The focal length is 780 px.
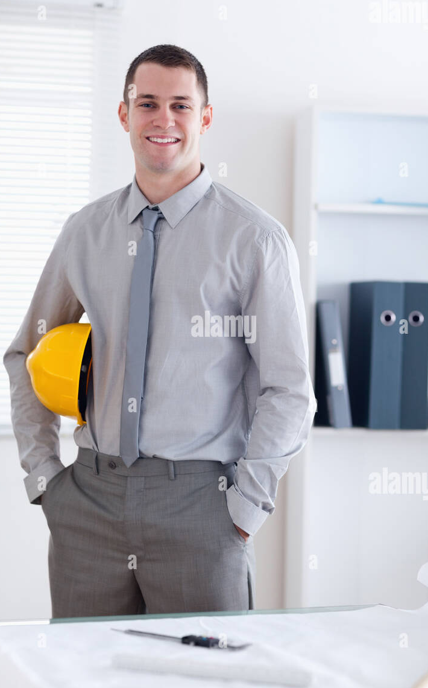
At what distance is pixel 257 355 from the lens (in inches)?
69.3

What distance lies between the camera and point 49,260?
6.32 ft

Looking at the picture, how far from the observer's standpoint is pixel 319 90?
2853 mm

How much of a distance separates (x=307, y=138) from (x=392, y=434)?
3.41 ft

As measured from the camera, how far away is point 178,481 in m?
1.67

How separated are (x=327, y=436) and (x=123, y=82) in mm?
1426

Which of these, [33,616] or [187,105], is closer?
[187,105]

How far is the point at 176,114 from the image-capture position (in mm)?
1774

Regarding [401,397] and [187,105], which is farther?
[401,397]

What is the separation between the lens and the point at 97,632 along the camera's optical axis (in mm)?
1085

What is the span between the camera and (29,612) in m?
2.77

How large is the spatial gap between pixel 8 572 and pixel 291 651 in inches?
77.1

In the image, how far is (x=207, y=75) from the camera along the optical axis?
2.80 metres

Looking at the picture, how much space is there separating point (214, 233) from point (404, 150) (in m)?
1.36

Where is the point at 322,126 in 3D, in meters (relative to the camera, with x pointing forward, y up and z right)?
(2.81, 0.78, 0.39)

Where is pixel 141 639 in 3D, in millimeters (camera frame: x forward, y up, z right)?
(1065, -402, -99)

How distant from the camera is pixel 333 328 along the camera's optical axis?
2.60m

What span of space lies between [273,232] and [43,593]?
1685 millimetres

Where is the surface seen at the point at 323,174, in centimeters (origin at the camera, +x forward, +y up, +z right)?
(282, 61, 39)

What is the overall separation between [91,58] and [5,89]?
1.03ft

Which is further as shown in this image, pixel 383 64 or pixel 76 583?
pixel 383 64
